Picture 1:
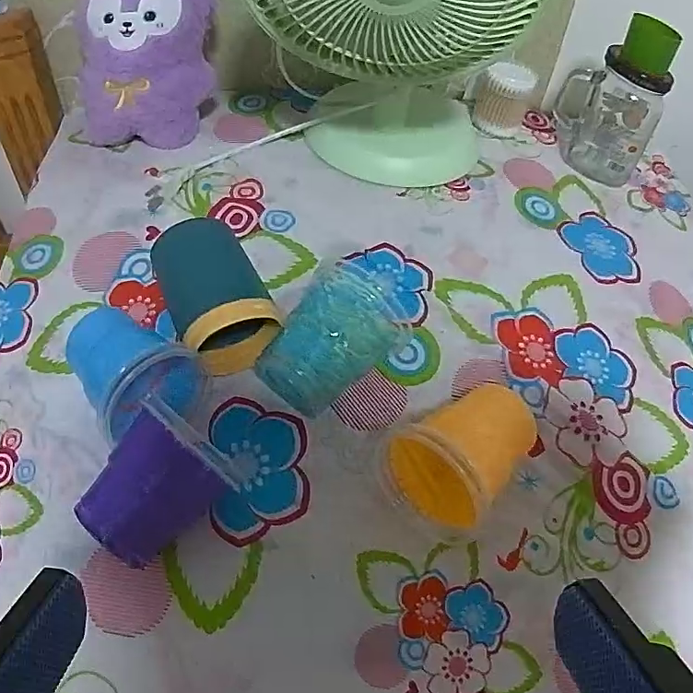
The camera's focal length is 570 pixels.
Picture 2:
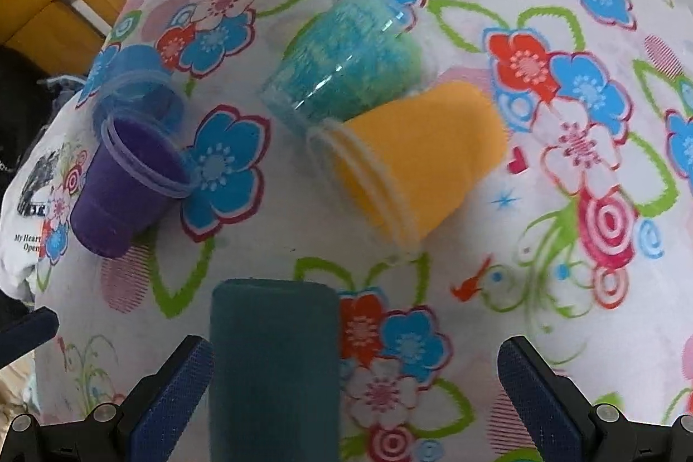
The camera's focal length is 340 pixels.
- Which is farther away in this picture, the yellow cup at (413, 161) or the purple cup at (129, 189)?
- The purple cup
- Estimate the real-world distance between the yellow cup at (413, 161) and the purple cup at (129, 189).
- 152 mm
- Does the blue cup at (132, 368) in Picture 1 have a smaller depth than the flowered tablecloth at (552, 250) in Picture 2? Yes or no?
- No
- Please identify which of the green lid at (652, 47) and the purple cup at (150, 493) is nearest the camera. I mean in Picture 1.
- The purple cup
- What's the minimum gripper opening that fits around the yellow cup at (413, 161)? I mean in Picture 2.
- 56 mm
